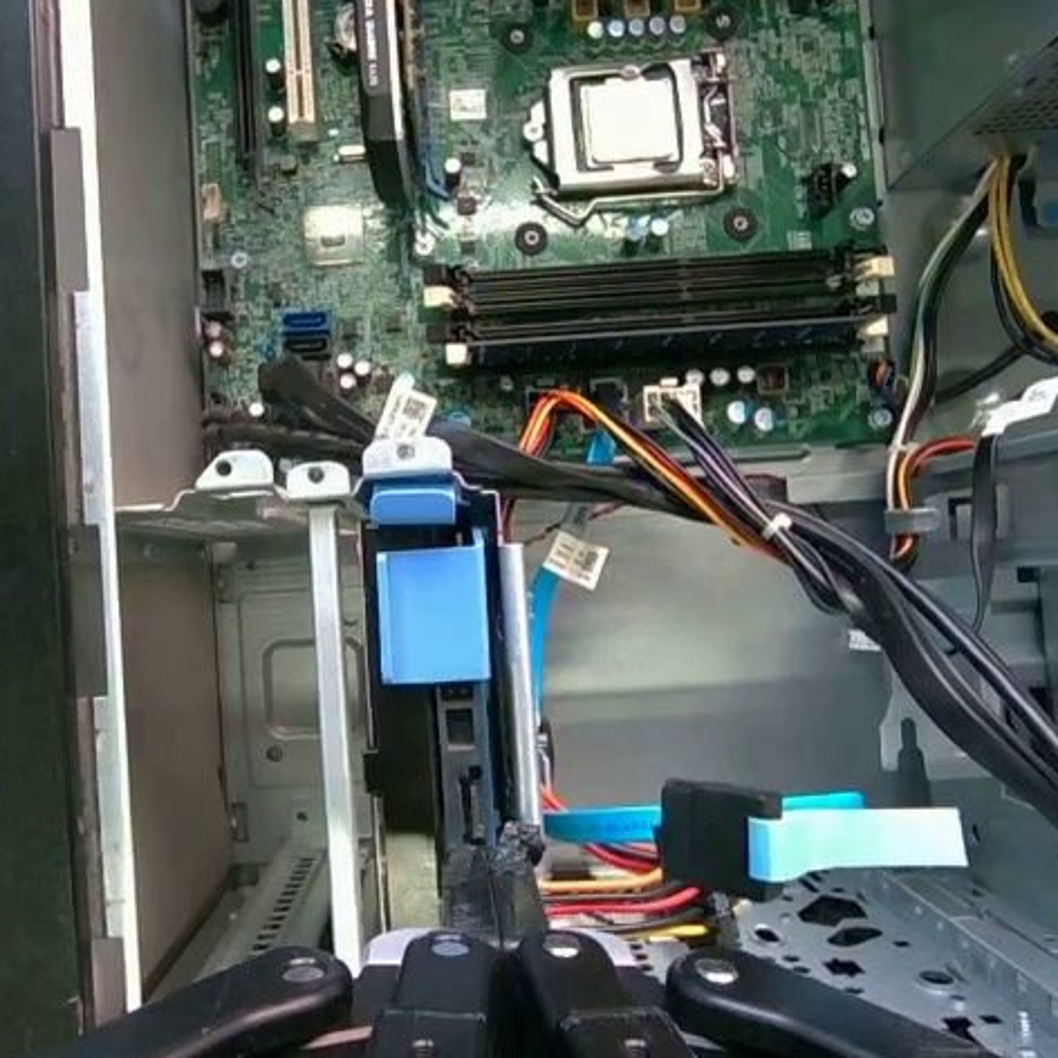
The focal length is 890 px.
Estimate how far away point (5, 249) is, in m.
0.162
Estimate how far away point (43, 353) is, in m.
0.161
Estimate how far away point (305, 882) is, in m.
0.284
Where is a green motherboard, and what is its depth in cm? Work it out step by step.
Location: (297, 238)
Endpoints: (198, 219), (879, 219)
Size in the image = 879 - 198 = 681 px
True size ≈ 24.6 cm
Distance from the camera = focal length * true size / size in the image = 890 * 24.6 / 681 = 32.1 cm
